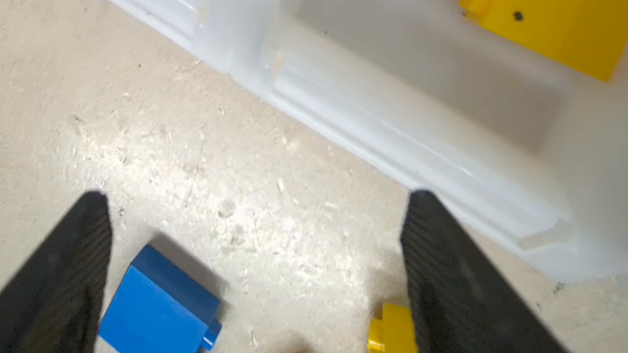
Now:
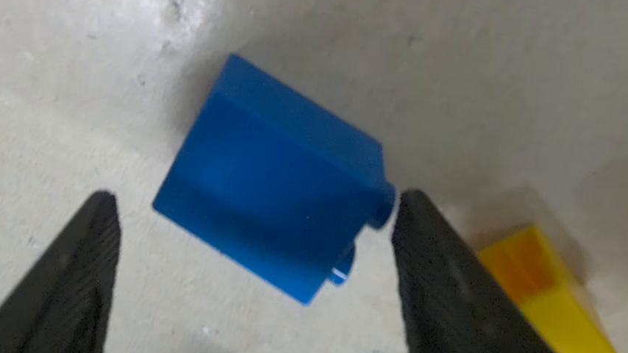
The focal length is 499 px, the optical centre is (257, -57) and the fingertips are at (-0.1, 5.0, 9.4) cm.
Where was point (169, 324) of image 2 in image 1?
out of view
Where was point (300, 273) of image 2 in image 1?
out of view
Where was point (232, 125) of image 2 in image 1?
[138, 286]
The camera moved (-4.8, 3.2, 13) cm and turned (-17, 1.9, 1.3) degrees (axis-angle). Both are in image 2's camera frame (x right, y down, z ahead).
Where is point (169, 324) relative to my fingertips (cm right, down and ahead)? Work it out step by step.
Same point in image 1: out of view, so can't triangulate
Estimated depth ≈ 13.3 cm
Right of the camera ≈ -2.4 cm
Down from the camera ≈ 9.6 cm
Offset = (right, down, depth) − fingertips = (-2.4, 9.6, 13.3) − (-0.1, 5.0, 9.4) = (-2.3, 4.6, 3.9) cm
Would closing now pinch that exact spot? no
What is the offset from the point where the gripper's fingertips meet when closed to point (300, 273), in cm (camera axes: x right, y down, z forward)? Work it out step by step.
Same point in image 1: out of view, so can't triangulate
Estimated depth ≈ 10.3 cm
Right of the camera ≈ 0.9 cm
Down from the camera ≈ 6.4 cm
Offset = (right, down, depth) − fingertips = (0.9, 6.4, 10.3) − (-0.1, 5.0, 9.4) = (1.0, 1.4, 0.9) cm
Would closing now pinch that exact spot? maybe
